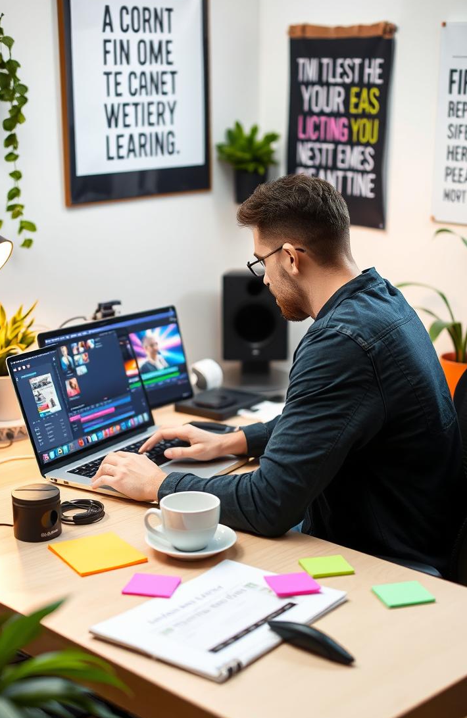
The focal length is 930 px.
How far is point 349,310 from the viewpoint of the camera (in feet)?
6.15

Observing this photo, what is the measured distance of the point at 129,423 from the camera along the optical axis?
246 cm

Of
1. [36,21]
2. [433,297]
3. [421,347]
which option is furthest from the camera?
[433,297]

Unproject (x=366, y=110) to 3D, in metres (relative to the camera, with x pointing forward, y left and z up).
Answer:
(3.28, -0.47, 0.87)

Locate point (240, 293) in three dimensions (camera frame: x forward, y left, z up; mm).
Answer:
(3436, -25, 241)

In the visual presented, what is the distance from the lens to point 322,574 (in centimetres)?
167

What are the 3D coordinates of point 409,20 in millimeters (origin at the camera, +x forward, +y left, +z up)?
(3117, -589, 1135)

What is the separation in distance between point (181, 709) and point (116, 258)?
2053 millimetres

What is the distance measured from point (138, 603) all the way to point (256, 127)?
2.27 m

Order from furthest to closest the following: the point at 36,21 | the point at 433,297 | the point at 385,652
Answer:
1. the point at 433,297
2. the point at 36,21
3. the point at 385,652

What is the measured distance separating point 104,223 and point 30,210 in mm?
311

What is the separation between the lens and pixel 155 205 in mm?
3271

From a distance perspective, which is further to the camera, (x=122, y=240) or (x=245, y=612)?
(x=122, y=240)

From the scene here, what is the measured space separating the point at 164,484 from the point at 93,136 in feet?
4.86

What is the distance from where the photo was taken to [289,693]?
4.34 feet

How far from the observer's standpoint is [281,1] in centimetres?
346

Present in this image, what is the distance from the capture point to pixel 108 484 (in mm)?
2008

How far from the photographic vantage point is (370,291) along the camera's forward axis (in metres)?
1.94

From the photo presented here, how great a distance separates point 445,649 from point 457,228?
1961 millimetres

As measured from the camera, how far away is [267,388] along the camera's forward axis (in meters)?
3.36

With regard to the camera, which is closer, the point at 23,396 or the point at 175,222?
the point at 23,396

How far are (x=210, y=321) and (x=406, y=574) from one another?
2039 millimetres

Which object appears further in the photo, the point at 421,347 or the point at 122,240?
the point at 122,240
